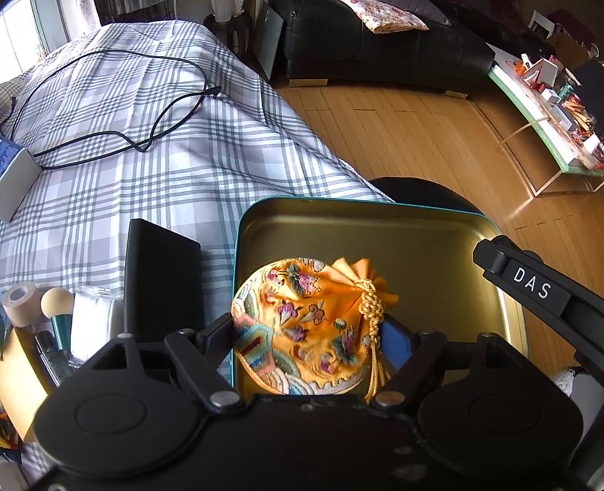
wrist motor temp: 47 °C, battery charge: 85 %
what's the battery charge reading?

85 %

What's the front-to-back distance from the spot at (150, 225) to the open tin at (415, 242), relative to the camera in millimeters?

107 millimeters

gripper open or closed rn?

It's open, with the jaws apart on either side of the pouch.

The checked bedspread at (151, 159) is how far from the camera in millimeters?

282 millimeters

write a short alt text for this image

A black gripper reaches over a gold-coloured tray at an embroidered drawstring pouch, beside a plaid cloth.

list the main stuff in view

pouch, metal tray, plaid cloth, black cable, black case, tape roll, sofa, cluttered table

